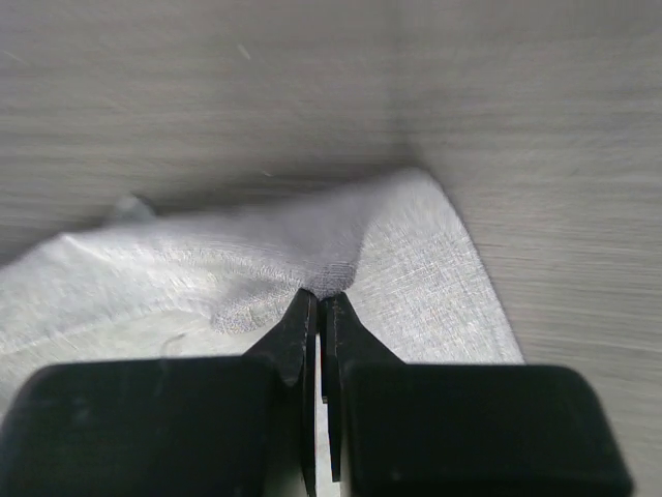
From where this photo was taken, how far away is the spot at pixel <170, 291>?
Answer:
26.0cm or so.
Compared with the spot at pixel <482, 262>, is the spot at pixel <48, 302> farther from the camera?
Answer:
yes
What depth would a depth sensor at the camera report for the spot at pixel <233, 141>?
Answer:
Around 23.0cm.
The spot at pixel <620, 321> and the spot at pixel <170, 291>: distance?
Answer:
Looks like 26.1cm.
Please verify whether the lens is less than 9.3cm from the spot at pixel <628, 171>.
Answer:
no
Is the spot at pixel <159, 223> nearer the camera than the spot at pixel <620, 321> is?
Answer:
no
